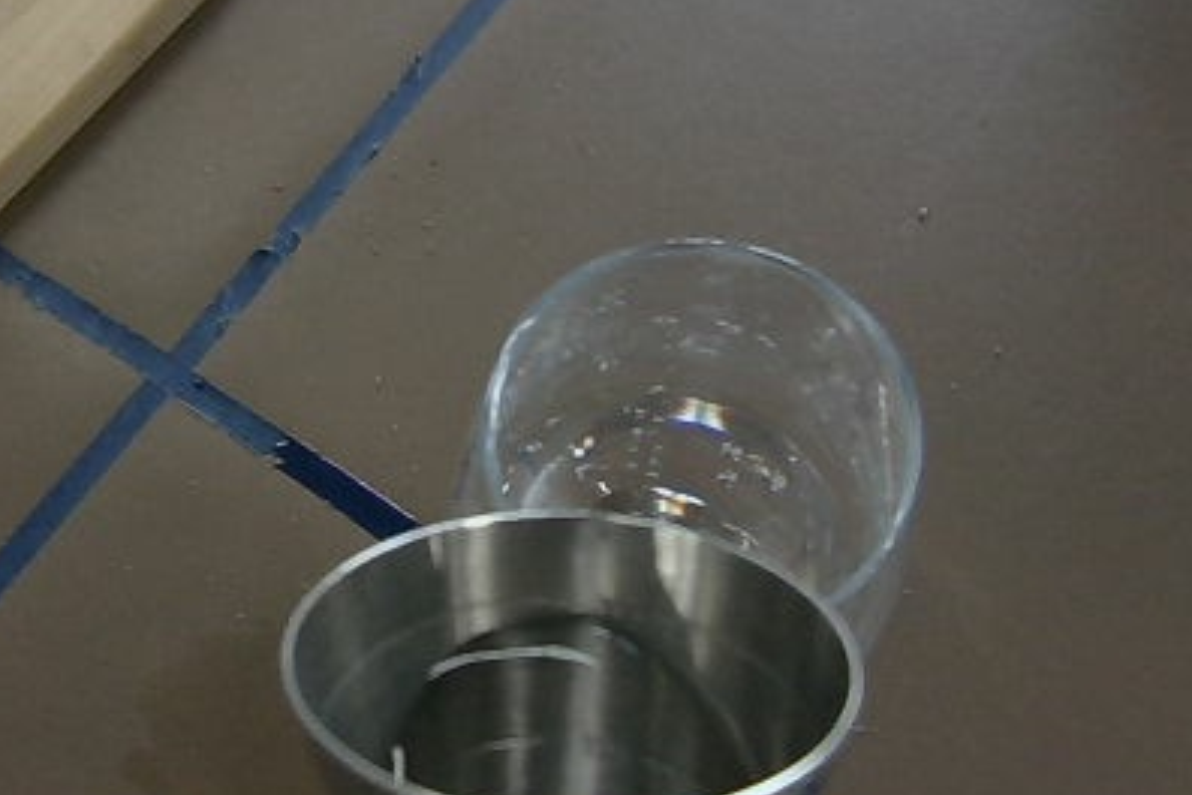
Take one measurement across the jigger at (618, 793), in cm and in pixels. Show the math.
True span ≈ 5.9 cm
Edges: (332, 793), (811, 793)
Span in pixels = 811 - 332 = 479 px
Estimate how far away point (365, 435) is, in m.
0.41
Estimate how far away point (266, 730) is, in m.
0.38
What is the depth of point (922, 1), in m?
0.46
